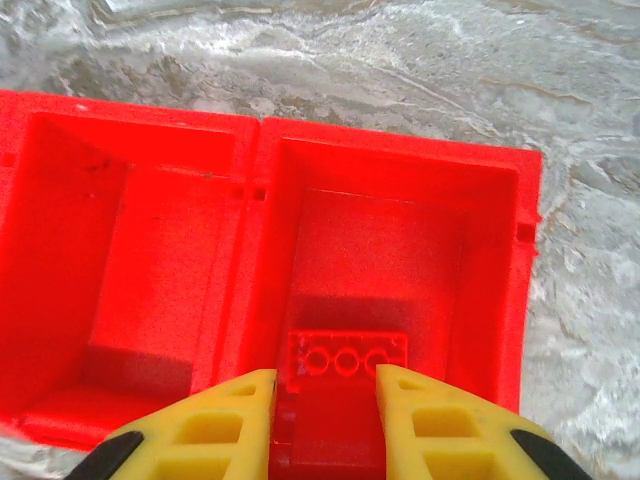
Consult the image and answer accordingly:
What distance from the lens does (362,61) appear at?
0.253 metres

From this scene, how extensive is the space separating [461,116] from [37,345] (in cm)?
27.6

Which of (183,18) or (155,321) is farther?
(183,18)

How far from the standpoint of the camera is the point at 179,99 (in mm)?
263

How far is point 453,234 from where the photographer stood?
0.230m

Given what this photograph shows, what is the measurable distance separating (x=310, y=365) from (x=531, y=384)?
0.128 meters

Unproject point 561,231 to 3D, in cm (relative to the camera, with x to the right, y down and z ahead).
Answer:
(14.2, -0.5, 22.8)

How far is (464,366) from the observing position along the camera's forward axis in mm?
188

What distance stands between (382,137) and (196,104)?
0.153m

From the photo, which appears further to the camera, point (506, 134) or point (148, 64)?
point (148, 64)

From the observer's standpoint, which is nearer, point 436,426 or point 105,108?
point 436,426

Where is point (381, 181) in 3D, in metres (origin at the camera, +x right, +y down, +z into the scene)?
(0.031, -0.031, 0.204)

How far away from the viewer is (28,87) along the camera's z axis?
0.276 metres

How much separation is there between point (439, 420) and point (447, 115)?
8.45 inches

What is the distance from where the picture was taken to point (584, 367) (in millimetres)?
218

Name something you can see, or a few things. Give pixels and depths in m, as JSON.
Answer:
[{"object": "red brick", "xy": [347, 358], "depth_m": 0.199}]

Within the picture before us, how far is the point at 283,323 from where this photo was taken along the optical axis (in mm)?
234

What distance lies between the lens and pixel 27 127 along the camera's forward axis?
0.182 m
